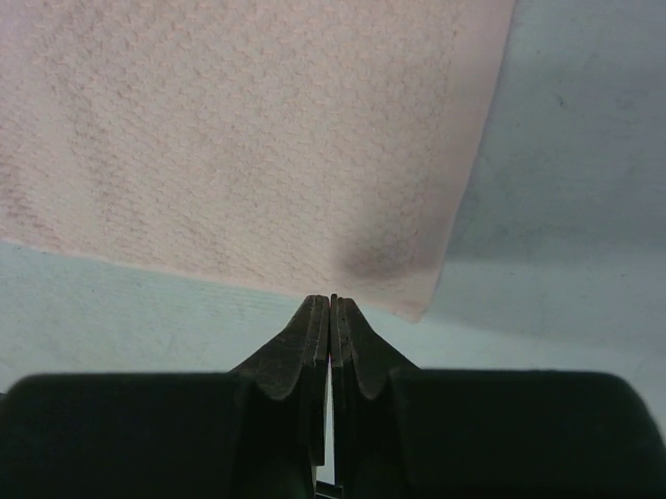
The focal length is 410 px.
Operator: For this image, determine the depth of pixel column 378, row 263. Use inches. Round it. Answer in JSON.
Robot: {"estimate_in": 6}
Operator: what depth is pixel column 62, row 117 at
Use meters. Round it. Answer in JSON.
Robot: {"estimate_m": 0.15}
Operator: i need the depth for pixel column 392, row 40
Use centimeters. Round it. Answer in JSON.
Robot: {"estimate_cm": 11}
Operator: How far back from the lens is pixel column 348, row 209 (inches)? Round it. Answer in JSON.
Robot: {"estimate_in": 6}
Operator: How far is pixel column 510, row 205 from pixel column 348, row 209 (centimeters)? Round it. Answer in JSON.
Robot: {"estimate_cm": 5}
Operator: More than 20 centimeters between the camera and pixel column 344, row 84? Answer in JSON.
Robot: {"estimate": false}
